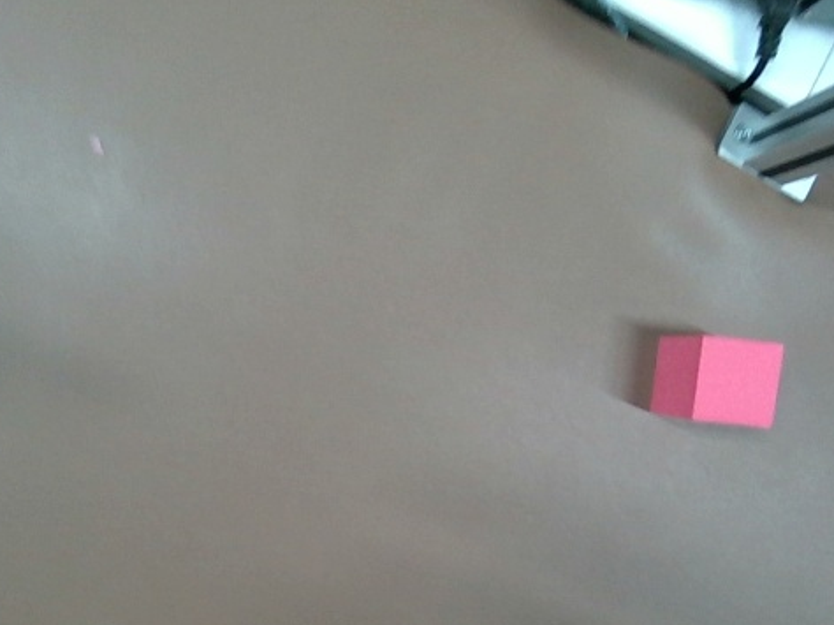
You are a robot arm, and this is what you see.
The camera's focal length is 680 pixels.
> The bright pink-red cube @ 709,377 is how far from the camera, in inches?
18.5 inches
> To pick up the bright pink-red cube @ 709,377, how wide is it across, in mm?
58 millimeters
